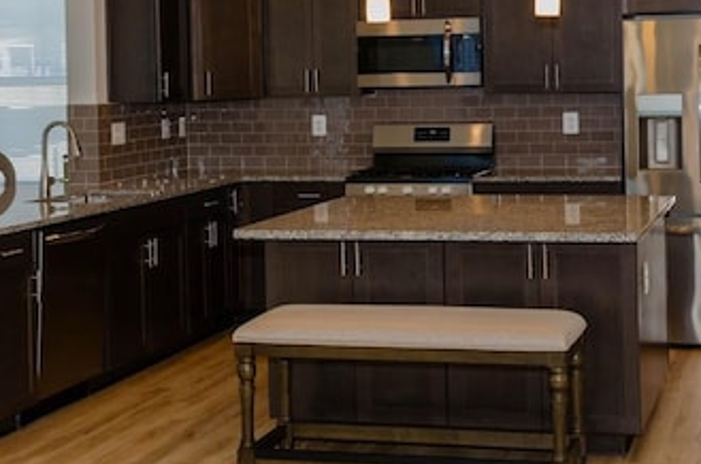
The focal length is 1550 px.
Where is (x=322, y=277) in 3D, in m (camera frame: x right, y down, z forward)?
(-0.11, 0.18, 6.05)

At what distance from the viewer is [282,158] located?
32.0ft

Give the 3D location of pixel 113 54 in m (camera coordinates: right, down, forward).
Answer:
(-1.33, -1.00, 8.66)

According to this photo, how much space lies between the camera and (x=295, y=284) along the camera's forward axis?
6.08m

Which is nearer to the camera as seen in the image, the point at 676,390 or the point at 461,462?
the point at 461,462

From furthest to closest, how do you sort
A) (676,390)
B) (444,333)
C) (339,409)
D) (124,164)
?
(124,164) > (676,390) > (339,409) > (444,333)

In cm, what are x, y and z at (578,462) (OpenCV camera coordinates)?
(81, 82, 555)

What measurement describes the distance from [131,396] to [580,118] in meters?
3.42

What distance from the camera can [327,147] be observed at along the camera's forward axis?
9.68m

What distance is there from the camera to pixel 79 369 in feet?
22.9

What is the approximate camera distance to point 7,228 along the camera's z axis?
6187 mm

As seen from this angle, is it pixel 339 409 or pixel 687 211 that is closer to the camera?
pixel 339 409

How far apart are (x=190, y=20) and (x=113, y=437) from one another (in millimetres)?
3274

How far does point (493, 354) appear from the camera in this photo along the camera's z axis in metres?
5.14

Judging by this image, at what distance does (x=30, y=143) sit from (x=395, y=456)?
5495mm

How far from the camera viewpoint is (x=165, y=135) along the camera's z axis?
9.52 m

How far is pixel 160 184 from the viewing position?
28.4 ft

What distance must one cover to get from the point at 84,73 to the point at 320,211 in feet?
8.16

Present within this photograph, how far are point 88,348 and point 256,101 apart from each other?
10.1 feet

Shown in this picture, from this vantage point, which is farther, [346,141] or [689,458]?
[346,141]

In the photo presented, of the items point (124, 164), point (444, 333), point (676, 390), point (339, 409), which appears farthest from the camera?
point (124, 164)

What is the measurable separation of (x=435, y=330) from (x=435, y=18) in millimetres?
4142

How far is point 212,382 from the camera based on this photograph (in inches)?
296
